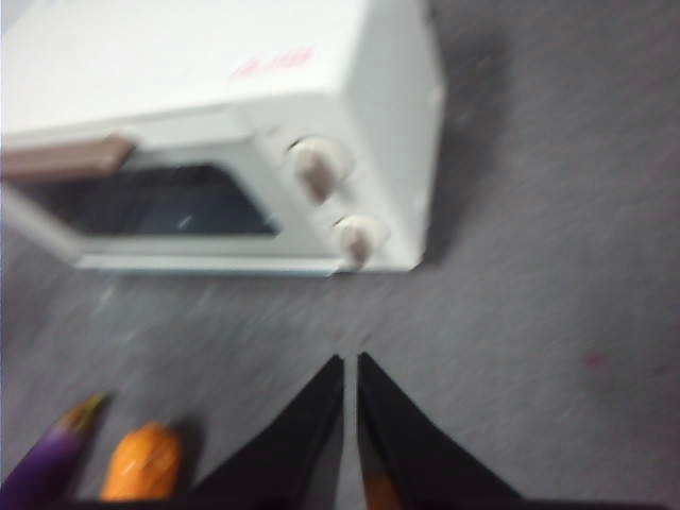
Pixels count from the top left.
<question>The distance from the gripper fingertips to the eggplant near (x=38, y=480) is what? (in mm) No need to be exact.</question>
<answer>That's about 376 millimeters.</answer>
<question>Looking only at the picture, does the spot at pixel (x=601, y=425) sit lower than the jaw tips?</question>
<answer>Yes.</answer>
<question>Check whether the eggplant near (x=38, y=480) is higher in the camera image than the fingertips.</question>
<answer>No.</answer>
